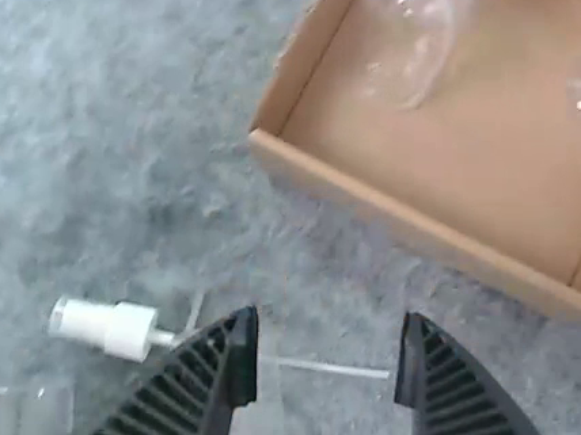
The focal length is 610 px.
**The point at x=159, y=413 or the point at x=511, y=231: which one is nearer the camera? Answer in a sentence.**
The point at x=159, y=413 is closer to the camera.

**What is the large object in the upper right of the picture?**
It is an open, shallow cardboard box or tray.

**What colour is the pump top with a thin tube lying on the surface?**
The pump top is white.

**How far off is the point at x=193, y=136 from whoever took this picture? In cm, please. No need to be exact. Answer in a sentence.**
The depth is 37 cm.

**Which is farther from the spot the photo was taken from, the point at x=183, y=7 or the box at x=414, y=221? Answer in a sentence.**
The point at x=183, y=7 is further.

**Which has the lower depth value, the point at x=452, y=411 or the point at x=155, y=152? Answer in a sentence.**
The point at x=452, y=411 is closest.

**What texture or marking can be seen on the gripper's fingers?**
The gripper's fingers have a row of parallel ridges.

